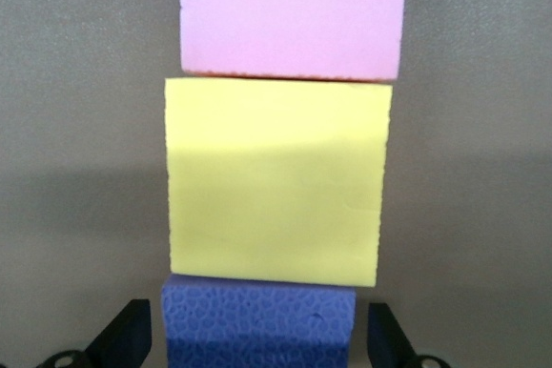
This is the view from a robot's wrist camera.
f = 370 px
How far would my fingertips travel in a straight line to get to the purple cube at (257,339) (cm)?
4.0
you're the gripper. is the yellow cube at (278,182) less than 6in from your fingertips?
yep
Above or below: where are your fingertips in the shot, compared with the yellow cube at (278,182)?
below
